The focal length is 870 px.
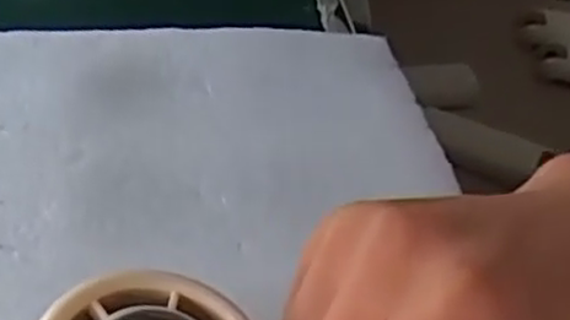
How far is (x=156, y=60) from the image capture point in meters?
0.357

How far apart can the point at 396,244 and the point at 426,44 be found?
0.710m

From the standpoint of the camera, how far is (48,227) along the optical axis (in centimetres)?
27.6

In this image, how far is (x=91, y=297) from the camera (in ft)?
0.621

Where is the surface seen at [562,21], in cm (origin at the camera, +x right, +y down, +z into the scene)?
(22.3, -11.3, 74.1)

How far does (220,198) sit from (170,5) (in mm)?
206

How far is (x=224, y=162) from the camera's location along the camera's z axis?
0.314 m

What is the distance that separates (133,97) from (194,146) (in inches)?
1.48

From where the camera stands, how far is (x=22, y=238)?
0.272m

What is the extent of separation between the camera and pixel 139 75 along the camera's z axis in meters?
0.350

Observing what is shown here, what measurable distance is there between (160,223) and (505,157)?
40.0 centimetres

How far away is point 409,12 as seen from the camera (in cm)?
83.6

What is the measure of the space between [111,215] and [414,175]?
11.1 centimetres

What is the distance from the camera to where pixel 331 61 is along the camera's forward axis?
0.375 metres

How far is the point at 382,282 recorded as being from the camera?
184 mm

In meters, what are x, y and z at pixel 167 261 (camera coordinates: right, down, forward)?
(-0.038, 0.033, 0.278)

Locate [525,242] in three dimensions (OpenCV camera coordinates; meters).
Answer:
(0.050, 0.018, 0.190)
